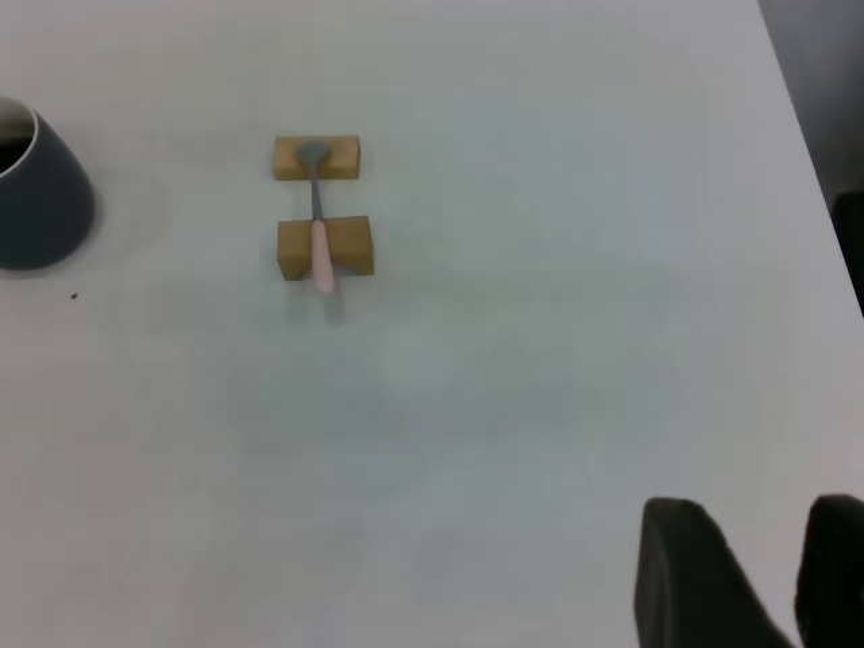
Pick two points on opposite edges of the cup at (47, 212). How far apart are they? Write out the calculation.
Actual size ≈ 9.7 cm
Opposite edges: (47, 123), (47, 265)
Size in the image = 265 − 123 = 142 px
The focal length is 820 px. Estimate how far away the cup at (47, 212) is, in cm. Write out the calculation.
Distance = focal length × actual size ÷ size in the image = 820 × 9.7 ÷ 142 = 56.0 cm
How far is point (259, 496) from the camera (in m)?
0.48
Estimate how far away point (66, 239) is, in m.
0.57
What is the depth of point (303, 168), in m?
0.60
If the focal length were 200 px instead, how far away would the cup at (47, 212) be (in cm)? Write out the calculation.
Distance = focal length × actual size ÷ size in the image = 200 × 9.7 ÷ 142 = 13.7 cm
